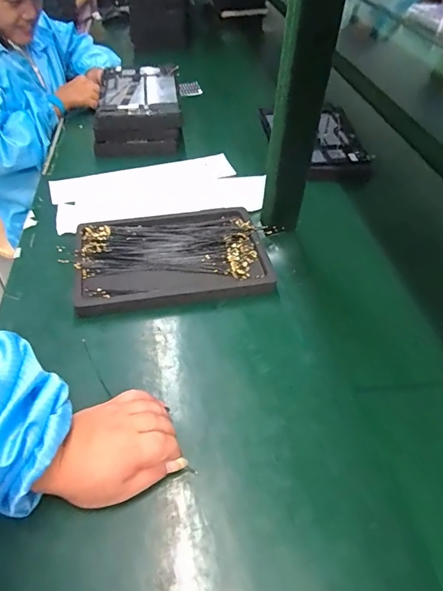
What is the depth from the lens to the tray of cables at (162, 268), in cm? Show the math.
Opposite edges: (75, 273), (266, 251)
Physical span across the view: about 25.8 cm
Span in the image = sqrt((266 - 75)^2 + (273 - 251)^2) = 192 px
Focal length: about 410 px
Depth = focal length * physical span / span in the image = 410 * 25.8 / 192 = 55.1 cm
